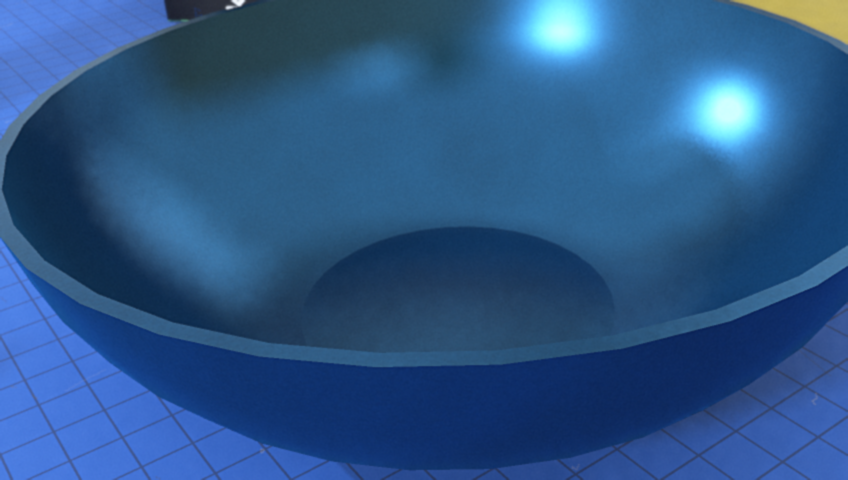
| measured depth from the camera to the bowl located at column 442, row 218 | 0.26 meters |
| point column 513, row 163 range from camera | 0.27 meters |
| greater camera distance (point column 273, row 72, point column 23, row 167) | point column 273, row 72 |
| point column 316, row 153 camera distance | 0.27 meters |
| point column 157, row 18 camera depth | 0.45 meters |
